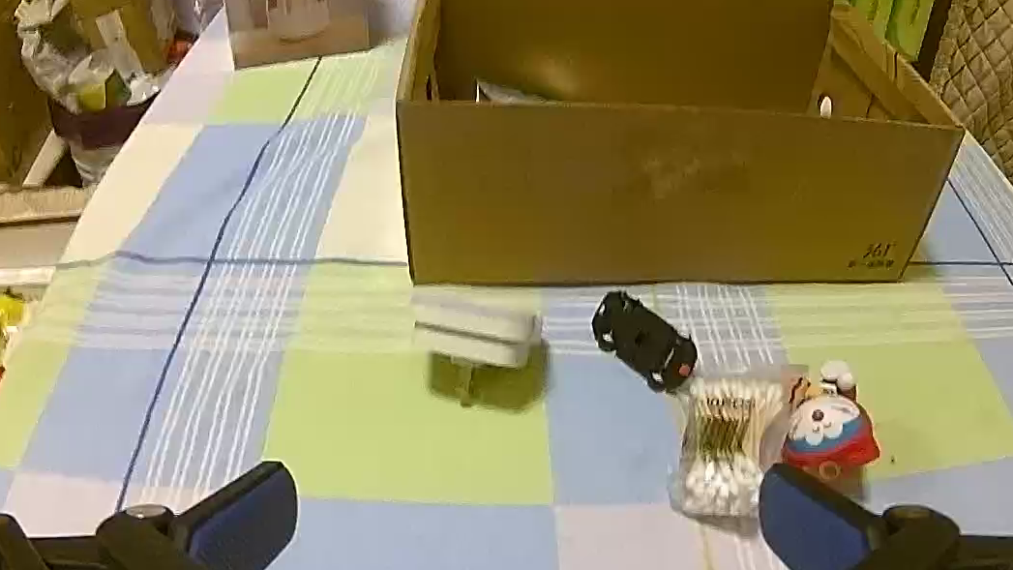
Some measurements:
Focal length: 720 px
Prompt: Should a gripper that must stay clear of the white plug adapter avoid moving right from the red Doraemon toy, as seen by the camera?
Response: no

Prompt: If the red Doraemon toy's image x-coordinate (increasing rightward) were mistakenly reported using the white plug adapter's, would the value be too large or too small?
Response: too small

